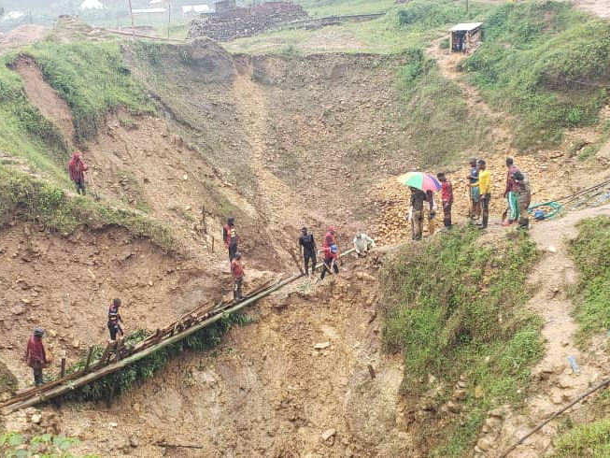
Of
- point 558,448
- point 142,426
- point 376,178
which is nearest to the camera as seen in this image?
point 558,448

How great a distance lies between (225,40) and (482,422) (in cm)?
3247

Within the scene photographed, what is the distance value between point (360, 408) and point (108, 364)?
16.4 feet

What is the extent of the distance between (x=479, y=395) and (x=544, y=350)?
48.0 inches

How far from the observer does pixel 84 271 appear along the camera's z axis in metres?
12.5

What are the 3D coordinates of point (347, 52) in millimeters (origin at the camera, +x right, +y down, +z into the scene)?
(2205, -9082, 27572)

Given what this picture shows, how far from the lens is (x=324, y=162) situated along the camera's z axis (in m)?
23.1

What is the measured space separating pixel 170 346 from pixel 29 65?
12876mm

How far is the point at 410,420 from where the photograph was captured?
32.0 feet

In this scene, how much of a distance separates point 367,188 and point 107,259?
11.2m

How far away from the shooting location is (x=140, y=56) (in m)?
24.2

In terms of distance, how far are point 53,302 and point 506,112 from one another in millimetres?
16137

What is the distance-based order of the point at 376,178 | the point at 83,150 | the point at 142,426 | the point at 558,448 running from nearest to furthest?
the point at 558,448 < the point at 142,426 < the point at 83,150 < the point at 376,178

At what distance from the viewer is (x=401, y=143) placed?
22.5 meters

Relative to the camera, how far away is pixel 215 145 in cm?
2270

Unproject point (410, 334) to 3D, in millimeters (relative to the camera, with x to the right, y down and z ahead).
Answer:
(2081, 2077, 10605)

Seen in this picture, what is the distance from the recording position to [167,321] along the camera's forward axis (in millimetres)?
12703

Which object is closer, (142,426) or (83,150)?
(142,426)

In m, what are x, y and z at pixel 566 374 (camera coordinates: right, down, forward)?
(3.61, 2.01, 7.48)

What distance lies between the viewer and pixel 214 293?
13533 millimetres

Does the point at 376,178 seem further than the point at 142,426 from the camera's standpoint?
Yes

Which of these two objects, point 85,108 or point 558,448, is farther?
point 85,108

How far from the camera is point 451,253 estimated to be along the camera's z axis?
36.1ft
